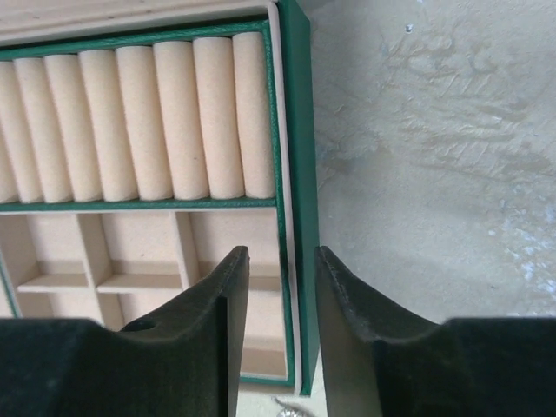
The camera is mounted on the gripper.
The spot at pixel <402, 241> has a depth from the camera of 20.3 cm.
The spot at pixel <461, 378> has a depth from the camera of 3.4 cm.
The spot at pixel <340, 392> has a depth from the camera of 8.5 cm.
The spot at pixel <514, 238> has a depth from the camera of 19.0 cm.
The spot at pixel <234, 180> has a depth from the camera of 15.5 cm.
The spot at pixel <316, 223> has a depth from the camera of 20.2 cm.
